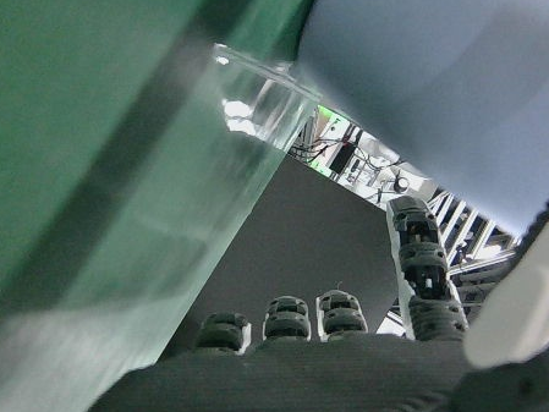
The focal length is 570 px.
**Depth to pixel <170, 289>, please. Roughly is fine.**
around 20 cm

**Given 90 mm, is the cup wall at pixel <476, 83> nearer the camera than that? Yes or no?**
no

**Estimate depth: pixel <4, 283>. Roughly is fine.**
around 8 cm

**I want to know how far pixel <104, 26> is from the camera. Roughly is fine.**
around 7 cm

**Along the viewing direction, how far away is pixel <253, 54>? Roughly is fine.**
around 13 cm

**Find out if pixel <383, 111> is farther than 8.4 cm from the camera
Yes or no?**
yes

